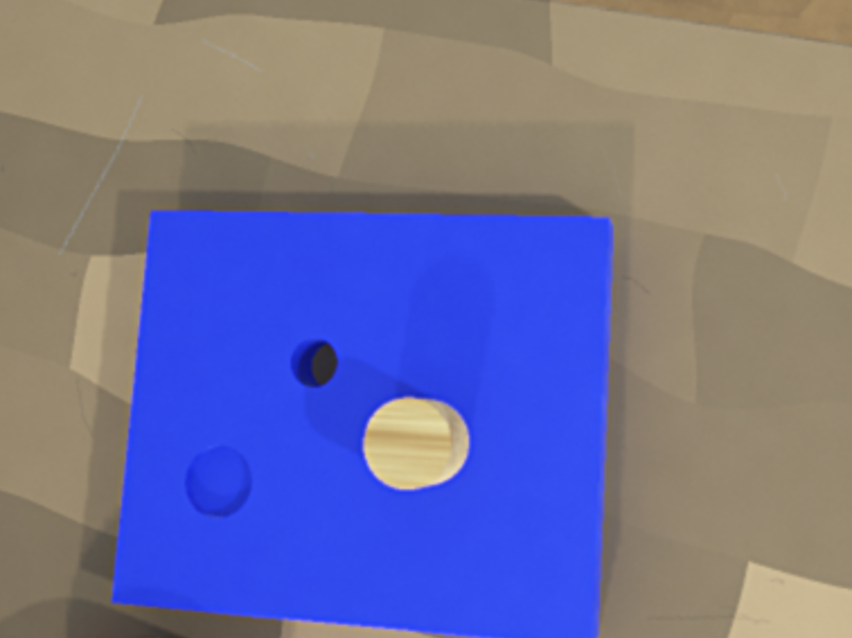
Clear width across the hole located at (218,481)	2.5 cm
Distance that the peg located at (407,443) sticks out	2.6 cm
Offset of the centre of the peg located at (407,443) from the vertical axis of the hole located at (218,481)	7.7 cm
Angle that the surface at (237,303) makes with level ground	0°
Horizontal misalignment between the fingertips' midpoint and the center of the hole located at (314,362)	9.6 cm
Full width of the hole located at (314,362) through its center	1.8 cm
